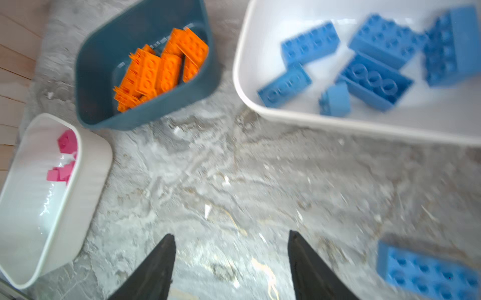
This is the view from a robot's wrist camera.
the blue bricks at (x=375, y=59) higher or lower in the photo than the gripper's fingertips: higher
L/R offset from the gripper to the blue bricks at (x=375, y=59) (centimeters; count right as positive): 18
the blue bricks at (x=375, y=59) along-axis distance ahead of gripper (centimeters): 16
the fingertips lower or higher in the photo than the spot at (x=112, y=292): higher
